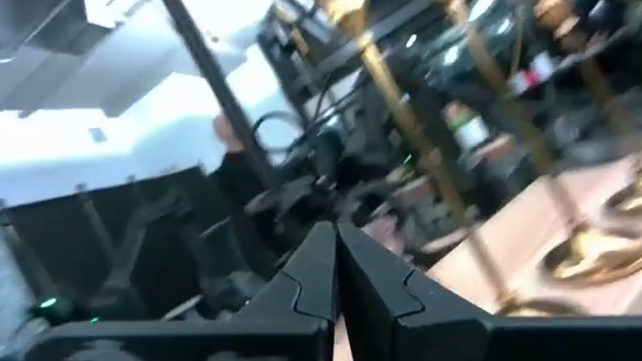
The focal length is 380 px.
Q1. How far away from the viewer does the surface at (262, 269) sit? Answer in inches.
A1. 118.5 inches, roughly.

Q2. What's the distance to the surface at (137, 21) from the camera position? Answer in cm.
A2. I'd say 325.3 centimeters.

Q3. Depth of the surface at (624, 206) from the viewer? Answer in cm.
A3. Roughly 29.8 centimeters from the viewpoint.

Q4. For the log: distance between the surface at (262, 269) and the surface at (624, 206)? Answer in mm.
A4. Around 2880 millimeters.

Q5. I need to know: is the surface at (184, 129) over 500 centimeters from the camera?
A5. No.

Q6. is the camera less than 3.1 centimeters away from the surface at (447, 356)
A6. No.

